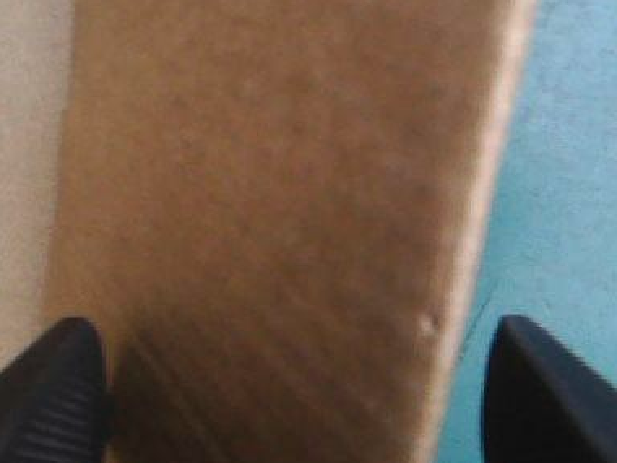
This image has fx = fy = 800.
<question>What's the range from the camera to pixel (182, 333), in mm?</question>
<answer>Depth: 123 mm.</answer>
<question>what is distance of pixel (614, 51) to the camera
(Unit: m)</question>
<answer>It's roughly 0.167 m from the lens.</answer>
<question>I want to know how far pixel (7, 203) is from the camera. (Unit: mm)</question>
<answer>177 mm.</answer>
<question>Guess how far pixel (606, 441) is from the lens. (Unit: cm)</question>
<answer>8.8 cm, roughly.</answer>
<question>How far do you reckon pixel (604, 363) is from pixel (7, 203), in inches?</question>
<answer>Around 5.4 in, point to point.</answer>
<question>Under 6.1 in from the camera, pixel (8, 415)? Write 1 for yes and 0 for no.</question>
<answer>1</answer>
